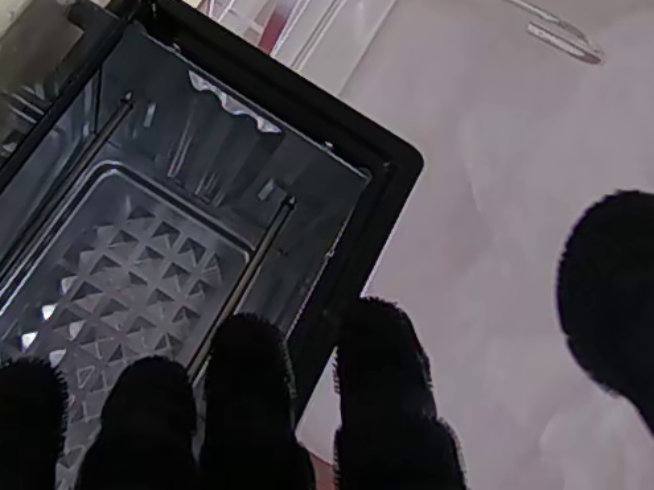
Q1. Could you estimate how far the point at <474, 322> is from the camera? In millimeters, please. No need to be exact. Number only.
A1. 692

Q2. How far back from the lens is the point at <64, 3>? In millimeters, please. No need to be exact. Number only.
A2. 324

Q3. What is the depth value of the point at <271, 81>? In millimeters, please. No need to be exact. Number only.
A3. 344

